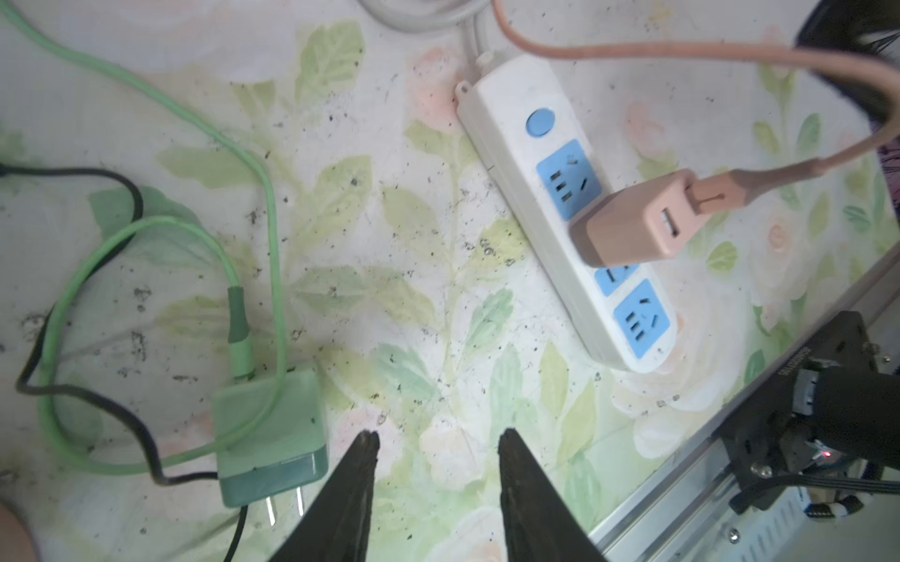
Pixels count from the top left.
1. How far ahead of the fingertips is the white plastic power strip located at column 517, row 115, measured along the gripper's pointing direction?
12.5 cm.
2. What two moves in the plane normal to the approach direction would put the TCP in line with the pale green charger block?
Left by 6.6 cm, down by 3.9 cm.
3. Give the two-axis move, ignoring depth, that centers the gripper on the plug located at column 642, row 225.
Right by 8.9 cm, up by 4.3 cm.
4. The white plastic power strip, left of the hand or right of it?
Right.
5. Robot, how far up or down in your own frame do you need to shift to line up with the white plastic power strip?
Up by 8.1 cm.
